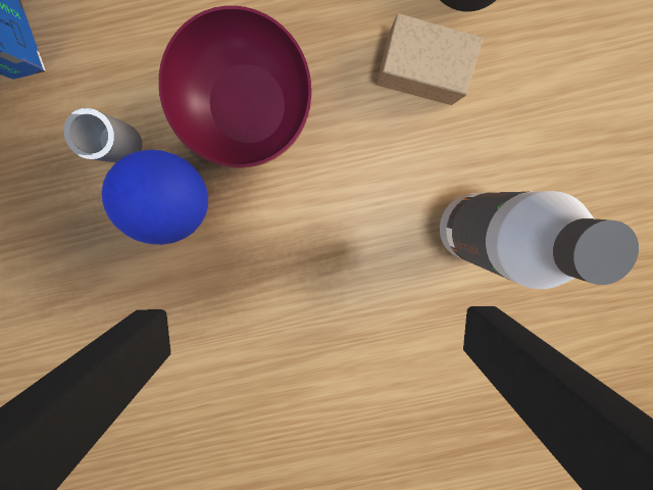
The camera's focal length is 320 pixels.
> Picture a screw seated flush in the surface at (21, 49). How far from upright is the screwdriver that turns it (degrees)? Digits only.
90
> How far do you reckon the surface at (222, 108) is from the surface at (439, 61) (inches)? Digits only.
6.4
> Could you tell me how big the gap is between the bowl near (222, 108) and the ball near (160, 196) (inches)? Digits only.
0.4
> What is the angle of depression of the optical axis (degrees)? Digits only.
81
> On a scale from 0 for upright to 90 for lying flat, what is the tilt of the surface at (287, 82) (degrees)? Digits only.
51
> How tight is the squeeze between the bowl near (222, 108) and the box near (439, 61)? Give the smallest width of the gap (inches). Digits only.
2.0
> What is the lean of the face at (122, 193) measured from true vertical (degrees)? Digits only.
80
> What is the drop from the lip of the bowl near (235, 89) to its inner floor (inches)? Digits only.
1.4
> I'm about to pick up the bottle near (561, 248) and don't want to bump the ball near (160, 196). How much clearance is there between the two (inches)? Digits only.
7.3
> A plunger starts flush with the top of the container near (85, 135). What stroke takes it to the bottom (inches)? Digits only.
1.2
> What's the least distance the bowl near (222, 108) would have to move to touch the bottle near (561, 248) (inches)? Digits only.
5.1
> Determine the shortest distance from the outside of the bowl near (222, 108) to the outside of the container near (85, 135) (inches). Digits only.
1.5
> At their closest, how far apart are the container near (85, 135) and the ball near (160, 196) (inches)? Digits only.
0.4
